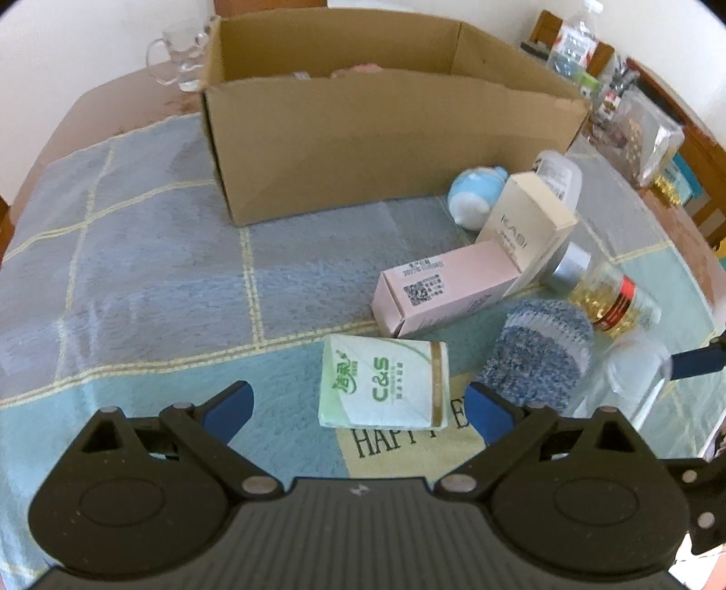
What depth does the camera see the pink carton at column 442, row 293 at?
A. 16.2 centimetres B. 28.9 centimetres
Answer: A
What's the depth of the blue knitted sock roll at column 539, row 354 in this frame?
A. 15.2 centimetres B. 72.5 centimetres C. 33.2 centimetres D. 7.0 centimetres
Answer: A
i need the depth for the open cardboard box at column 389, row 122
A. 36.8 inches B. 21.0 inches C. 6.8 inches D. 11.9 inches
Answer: C
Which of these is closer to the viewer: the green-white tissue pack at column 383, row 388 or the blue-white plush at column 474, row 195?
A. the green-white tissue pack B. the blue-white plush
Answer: A
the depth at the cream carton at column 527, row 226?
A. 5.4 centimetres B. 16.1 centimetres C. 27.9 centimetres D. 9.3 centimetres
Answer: B
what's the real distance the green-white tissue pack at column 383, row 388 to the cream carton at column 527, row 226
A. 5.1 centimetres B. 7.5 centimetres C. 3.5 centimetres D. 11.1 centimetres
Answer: D
